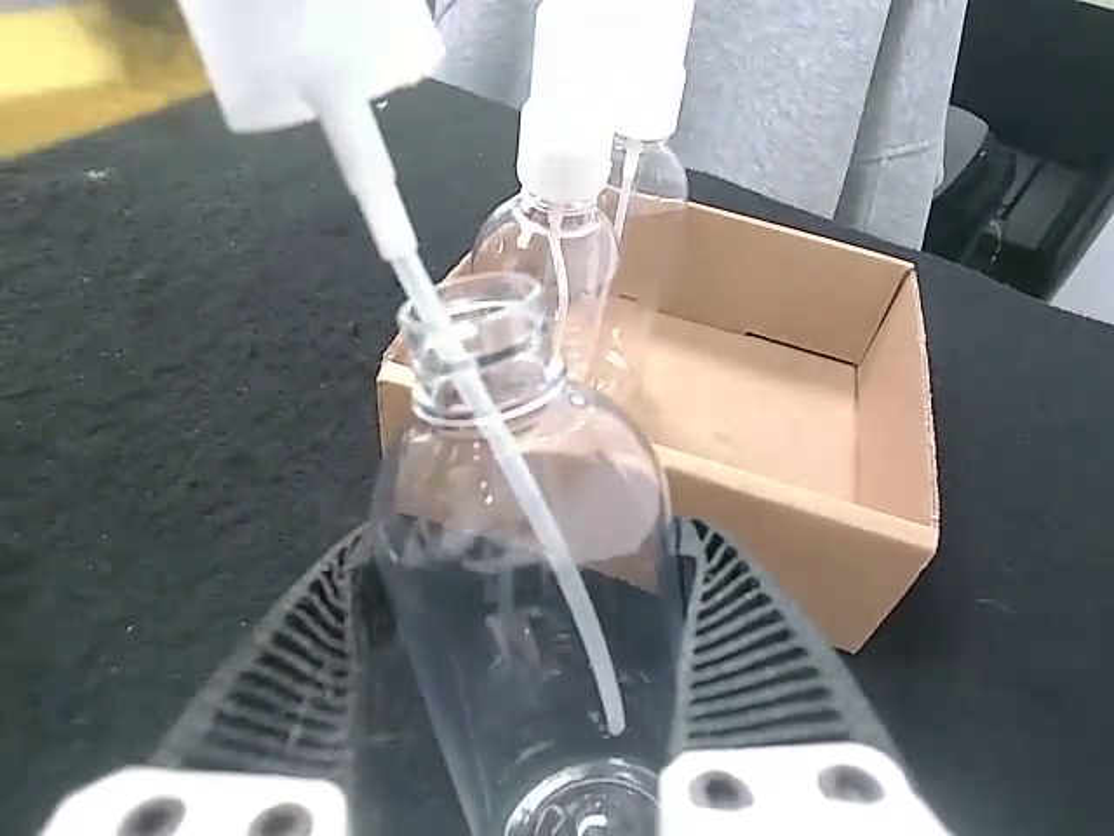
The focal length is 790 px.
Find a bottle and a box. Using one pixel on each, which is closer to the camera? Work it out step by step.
Bottle: pixel (540, 765), depth ~ 11.8 cm
Box: pixel (784, 410), depth ~ 30.4 cm
Compare the depths: 11.8 < 30.4
Closer to the camera: bottle
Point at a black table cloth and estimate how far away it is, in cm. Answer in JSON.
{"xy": [199, 296], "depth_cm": 31.4}
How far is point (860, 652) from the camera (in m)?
0.231
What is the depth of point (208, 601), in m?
0.218
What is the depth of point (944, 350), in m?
0.345
